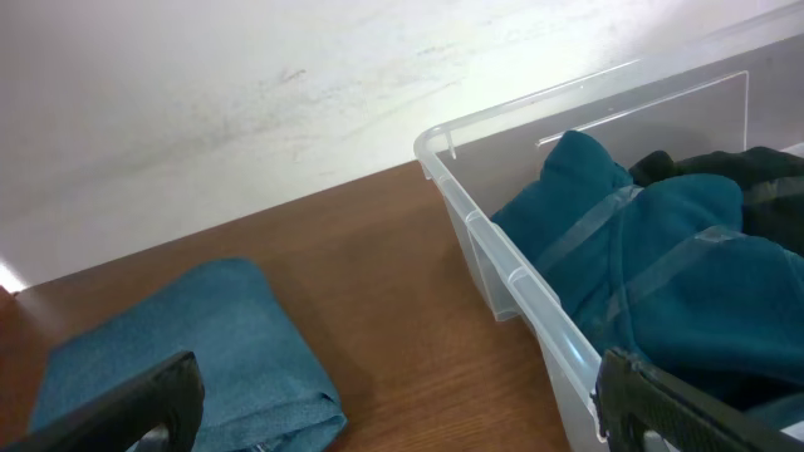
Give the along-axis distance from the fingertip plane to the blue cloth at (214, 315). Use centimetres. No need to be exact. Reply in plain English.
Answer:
The axial distance from the jaws to the blue cloth at (214, 315) is 19 centimetres.
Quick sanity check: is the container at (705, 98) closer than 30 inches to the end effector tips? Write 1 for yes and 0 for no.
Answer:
1
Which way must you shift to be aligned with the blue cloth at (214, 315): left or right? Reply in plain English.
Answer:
Relative to the gripper, the blue cloth at (214, 315) is on the left.
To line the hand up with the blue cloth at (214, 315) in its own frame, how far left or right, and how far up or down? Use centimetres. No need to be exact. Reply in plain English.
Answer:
The sideways and vertical offset from the gripper's axis to the blue cloth at (214, 315) is 15 centimetres to the left and 14 centimetres down.
